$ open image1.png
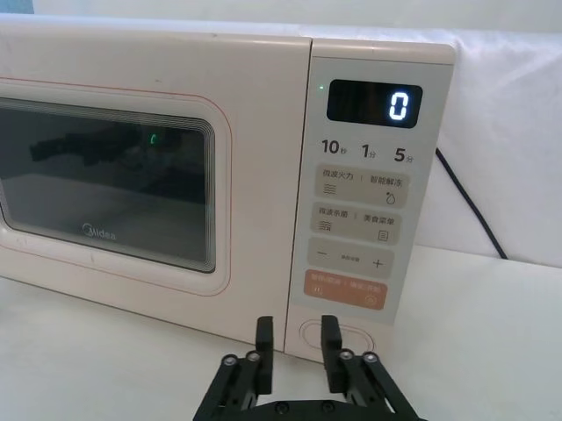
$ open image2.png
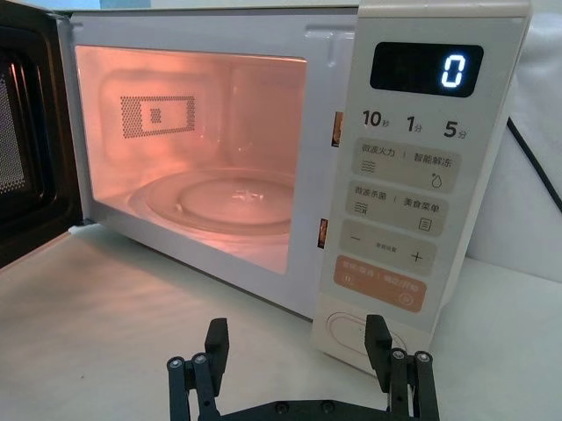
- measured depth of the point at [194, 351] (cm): 28.1
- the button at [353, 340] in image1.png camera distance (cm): 27.1
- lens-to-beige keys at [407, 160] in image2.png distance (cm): 19.8
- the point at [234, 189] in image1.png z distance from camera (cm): 25.3
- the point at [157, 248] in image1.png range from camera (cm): 30.0
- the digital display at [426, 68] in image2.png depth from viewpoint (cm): 18.0
